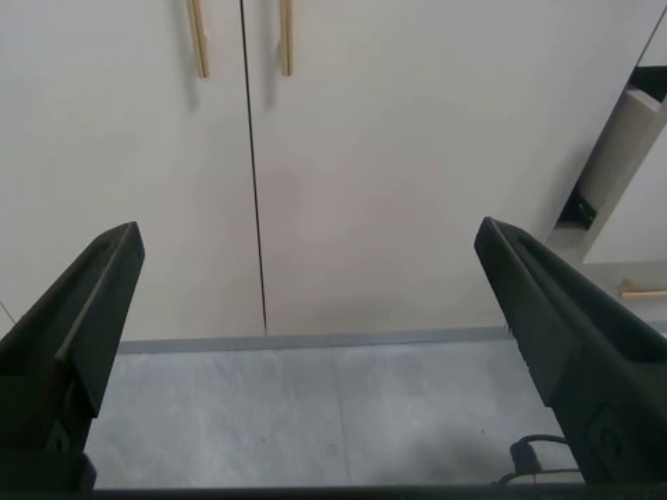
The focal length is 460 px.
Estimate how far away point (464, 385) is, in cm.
78.0
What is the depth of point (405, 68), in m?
0.453
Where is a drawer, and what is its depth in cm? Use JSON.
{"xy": [652, 178], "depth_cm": 47.0}
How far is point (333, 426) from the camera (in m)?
0.731
